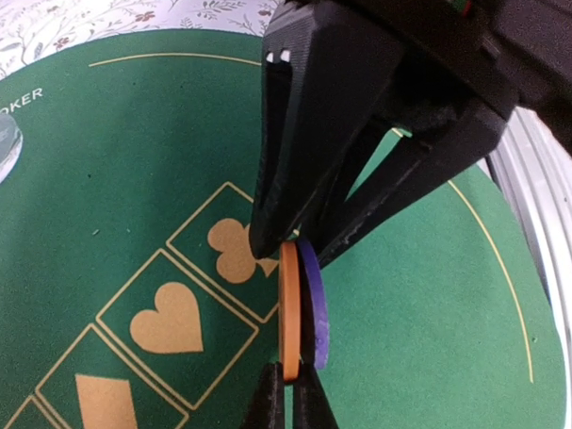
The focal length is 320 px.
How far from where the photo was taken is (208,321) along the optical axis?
121 mm

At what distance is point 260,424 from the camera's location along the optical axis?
6.1 centimetres

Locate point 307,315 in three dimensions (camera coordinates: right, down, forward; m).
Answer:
(0.006, 0.028, 0.088)

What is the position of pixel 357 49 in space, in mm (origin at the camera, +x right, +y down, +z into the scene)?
(14, -33, 58)

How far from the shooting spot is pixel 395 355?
124mm

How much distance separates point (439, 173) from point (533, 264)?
145 mm

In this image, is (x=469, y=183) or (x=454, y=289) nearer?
(x=454, y=289)

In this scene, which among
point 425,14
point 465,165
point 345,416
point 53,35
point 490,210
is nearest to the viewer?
point 425,14

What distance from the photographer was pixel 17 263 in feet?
0.375

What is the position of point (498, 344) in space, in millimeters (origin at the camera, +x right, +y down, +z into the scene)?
(110, 67, 132)

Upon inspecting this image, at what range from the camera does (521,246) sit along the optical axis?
163 millimetres

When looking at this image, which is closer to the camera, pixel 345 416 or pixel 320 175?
pixel 320 175

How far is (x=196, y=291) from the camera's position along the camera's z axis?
0.412ft

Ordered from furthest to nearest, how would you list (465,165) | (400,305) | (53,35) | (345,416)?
(53,35) → (400,305) → (345,416) → (465,165)

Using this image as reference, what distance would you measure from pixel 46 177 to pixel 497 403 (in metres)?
0.258

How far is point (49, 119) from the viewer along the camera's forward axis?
0.154 meters

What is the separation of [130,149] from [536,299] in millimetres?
247

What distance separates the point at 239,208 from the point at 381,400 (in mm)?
105

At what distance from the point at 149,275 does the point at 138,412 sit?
0.057 m

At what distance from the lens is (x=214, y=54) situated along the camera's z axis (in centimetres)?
19.9

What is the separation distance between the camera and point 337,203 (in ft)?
0.353
